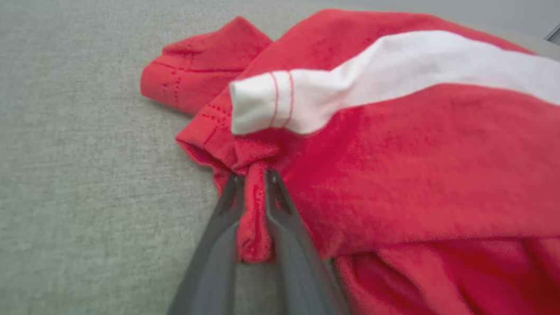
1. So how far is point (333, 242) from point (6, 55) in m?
0.178
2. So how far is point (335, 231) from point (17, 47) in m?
0.180
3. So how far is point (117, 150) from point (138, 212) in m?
0.029
